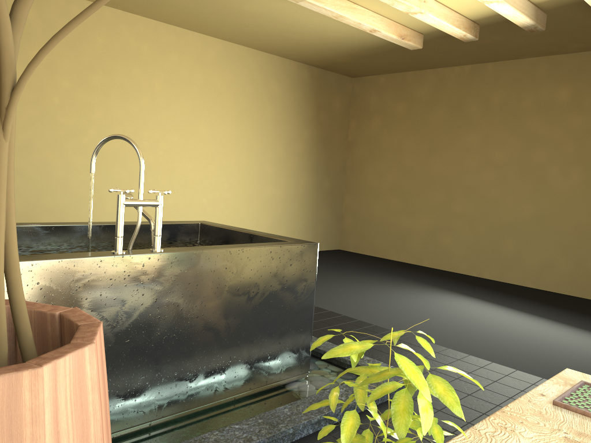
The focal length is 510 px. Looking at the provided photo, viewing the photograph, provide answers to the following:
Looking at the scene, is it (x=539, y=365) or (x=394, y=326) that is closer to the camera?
(x=539, y=365)

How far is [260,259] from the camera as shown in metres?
2.42

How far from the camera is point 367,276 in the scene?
5956mm

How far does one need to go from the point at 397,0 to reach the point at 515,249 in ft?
11.4

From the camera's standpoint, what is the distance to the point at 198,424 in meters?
2.18

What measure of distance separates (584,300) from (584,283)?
20 centimetres

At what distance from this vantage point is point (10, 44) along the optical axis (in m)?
0.29

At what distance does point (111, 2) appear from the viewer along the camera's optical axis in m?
5.01

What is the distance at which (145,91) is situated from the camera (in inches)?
217

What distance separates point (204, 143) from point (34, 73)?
1.96 metres

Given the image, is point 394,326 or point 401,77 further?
point 401,77

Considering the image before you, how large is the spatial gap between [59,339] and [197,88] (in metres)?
5.86

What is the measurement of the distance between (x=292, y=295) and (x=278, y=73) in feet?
15.7

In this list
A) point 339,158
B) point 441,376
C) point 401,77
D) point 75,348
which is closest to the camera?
point 75,348

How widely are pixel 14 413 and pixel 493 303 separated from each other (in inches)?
204

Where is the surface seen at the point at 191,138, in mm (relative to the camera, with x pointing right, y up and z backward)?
(-1216, 876, -5975)

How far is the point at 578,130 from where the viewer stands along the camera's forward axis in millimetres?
5593

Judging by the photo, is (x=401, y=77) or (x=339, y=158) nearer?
(x=401, y=77)

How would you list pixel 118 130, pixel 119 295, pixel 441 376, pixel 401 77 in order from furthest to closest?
pixel 401 77 > pixel 118 130 > pixel 441 376 > pixel 119 295

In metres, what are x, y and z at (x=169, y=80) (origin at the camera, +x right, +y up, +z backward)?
(-1.40, 1.49, -5.71)

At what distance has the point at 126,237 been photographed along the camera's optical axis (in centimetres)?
298

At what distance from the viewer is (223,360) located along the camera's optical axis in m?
2.33

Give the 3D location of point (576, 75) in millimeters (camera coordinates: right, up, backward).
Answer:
(3080, 1516, -5602)
